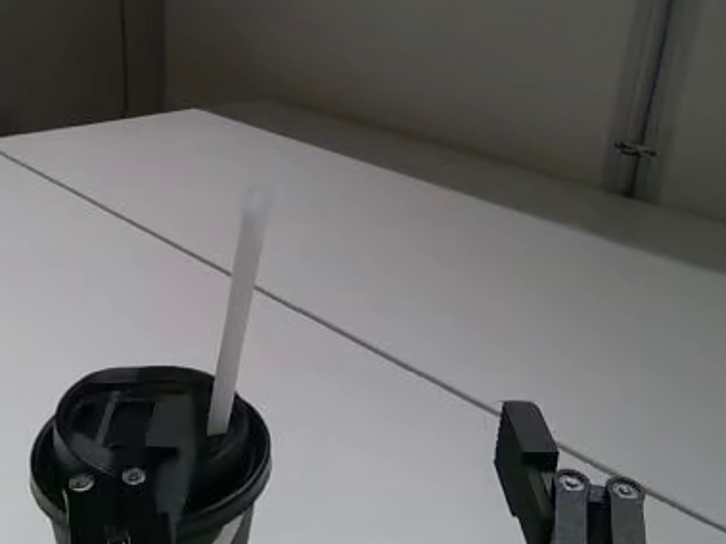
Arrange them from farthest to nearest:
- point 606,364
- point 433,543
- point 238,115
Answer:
point 238,115 > point 606,364 > point 433,543

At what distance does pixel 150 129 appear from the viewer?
91.2 cm

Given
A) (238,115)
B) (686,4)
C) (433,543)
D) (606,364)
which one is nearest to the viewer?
(433,543)

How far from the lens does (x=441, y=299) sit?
0.590m

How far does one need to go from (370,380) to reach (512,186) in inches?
16.01

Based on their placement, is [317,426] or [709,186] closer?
[317,426]

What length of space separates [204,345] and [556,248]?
34.2cm

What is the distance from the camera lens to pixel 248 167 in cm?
81.8

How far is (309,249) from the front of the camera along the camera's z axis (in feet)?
2.141

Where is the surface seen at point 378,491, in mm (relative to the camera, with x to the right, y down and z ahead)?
(7, 114, 404)

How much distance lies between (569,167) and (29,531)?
70.5cm

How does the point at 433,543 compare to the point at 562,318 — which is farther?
the point at 562,318

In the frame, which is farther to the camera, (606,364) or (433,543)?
(606,364)

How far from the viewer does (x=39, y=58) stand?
1279 mm

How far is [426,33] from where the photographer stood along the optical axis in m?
0.947

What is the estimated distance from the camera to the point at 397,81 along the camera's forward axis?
1004mm

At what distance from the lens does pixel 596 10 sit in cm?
79.1

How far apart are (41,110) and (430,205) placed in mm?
894

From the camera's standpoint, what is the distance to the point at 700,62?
2.446ft

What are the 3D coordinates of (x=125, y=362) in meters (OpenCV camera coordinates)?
(-0.153, 0.058, 0.478)

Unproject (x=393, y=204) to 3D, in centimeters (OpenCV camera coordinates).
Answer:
(2.9, -6.8, 75.0)

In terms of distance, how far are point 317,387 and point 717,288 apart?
37.3 cm

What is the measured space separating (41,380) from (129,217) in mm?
272
